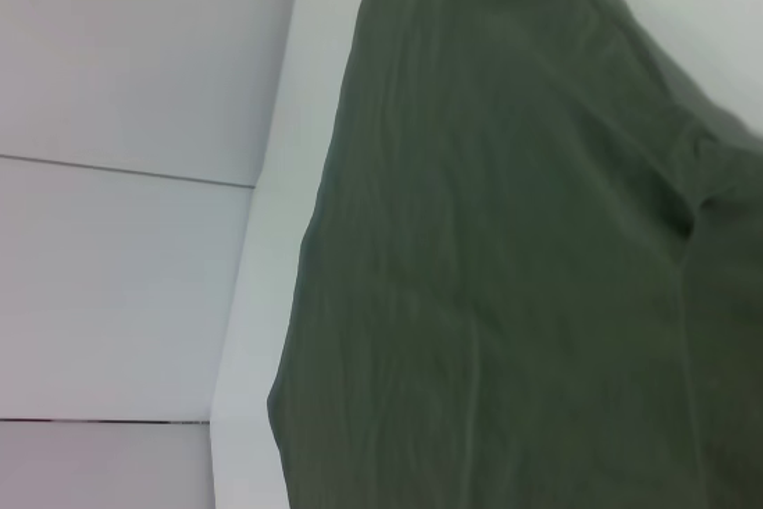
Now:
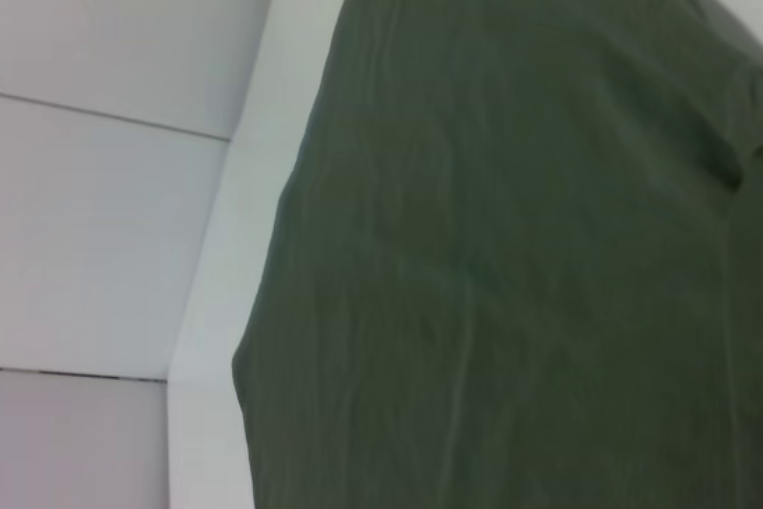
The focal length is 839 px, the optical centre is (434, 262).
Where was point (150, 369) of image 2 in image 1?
[193, 411]
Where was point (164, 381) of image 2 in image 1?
[207, 423]
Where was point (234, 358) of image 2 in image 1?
[268, 400]
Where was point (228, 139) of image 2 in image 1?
[252, 186]
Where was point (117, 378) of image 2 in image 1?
[161, 422]
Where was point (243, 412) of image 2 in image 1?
[280, 451]
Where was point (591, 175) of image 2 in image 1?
[570, 223]
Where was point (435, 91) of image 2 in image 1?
[433, 142]
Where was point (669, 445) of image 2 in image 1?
[649, 474]
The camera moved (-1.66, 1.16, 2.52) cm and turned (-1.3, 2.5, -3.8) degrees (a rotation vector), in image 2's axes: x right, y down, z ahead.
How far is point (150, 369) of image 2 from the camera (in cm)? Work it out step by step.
Same point in image 1: (193, 411)
Lens distortion: small
Corrected for the turn = (193, 411) rotated by (1.3, -2.5, 3.8) degrees = (145, 376)
Shift in y = 376 − 369 = 7 px, too small to triangulate
Depth ≈ 114.1 cm
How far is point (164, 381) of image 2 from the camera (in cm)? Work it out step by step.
Same point in image 1: (207, 423)
Lens distortion: small
Corrected for the turn = (207, 423) rotated by (1.3, -2.5, 3.8) degrees = (159, 389)
Shift in y = 389 − 381 = 8 px, too small to triangulate
Depth ≈ 115.9 cm
